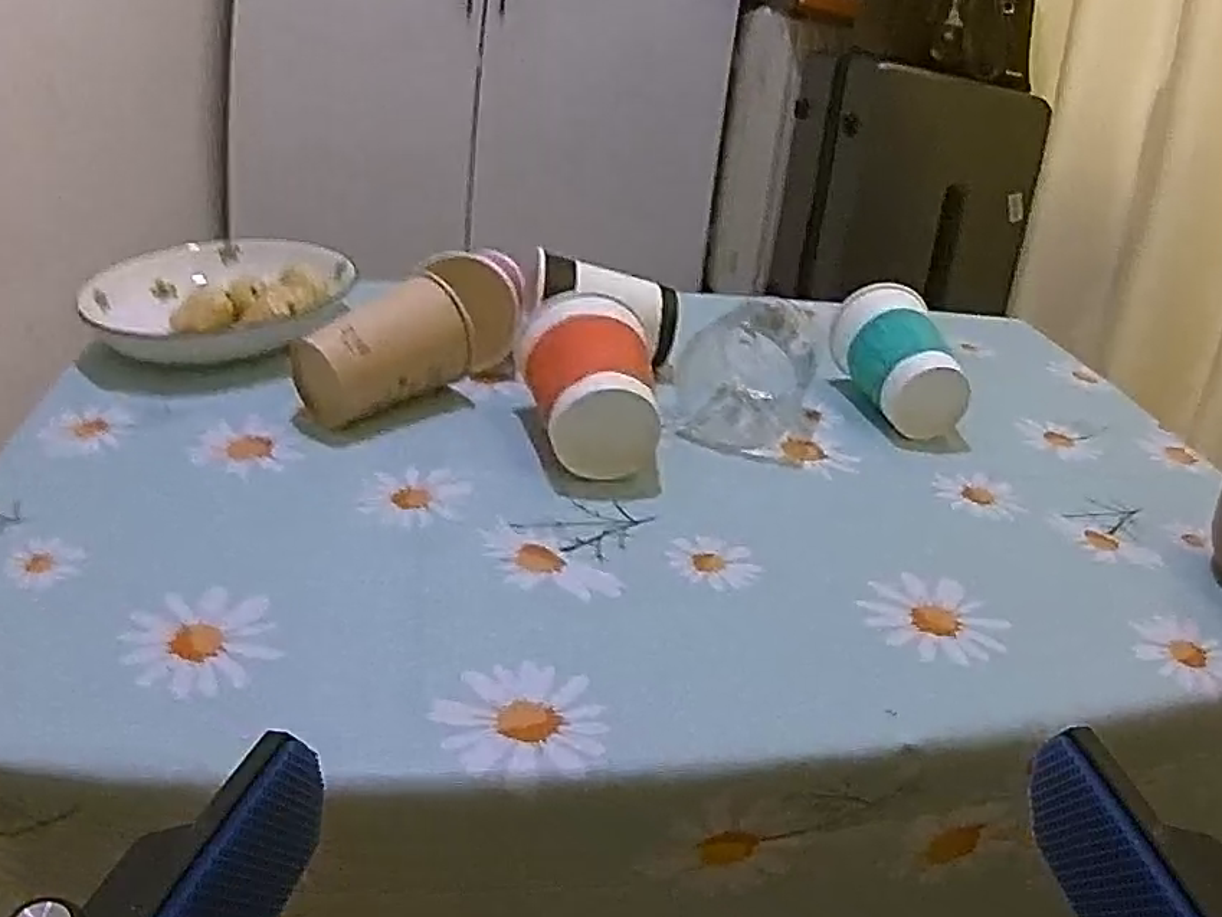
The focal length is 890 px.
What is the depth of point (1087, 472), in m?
0.542
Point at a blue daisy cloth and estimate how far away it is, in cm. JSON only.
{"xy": [536, 626], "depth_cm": 34.5}
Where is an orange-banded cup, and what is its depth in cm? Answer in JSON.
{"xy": [593, 389], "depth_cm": 42.3}
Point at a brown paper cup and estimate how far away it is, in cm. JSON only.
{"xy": [392, 360], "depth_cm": 45.7}
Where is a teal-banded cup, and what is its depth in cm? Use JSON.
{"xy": [903, 360], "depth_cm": 53.1}
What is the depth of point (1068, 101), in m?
1.302
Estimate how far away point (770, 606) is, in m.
0.378
